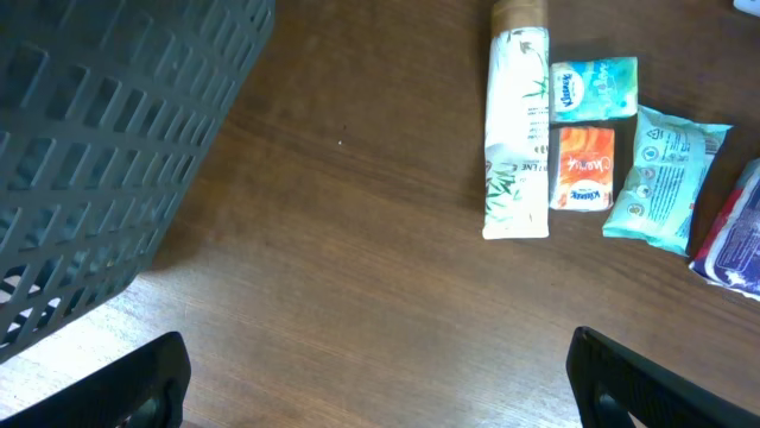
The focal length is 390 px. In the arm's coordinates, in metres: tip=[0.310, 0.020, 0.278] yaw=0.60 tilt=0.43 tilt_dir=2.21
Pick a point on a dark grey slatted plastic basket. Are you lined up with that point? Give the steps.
Dark grey slatted plastic basket: at (125, 70)
Where the gripper would land: (385, 240)
Offset right in the picture ≈ -0.135 m
Offset up in the picture ≈ 0.104 m
Picture right, in the arm's axes = (cos(yaw), sin(yaw)) = (cos(0.60), sin(0.60)) = (0.825, 0.565)
Picture up, in the arm's axes = (-sin(yaw), cos(yaw)) = (-0.565, 0.825)
Move = offset right × picture right + offset up × picture up = -0.135 × (0.825, 0.565) + 0.104 × (-0.565, 0.825) = (-0.170, 0.010) m
New position = tip + move = (0.310, 0.020) + (-0.170, 0.010) = (0.140, 0.030) m
Distance to move = √((-0.170)² + 0.010²) = 0.170 m
Lined up (within 0.02 m)? 0.170 ≥ 0.02, so no
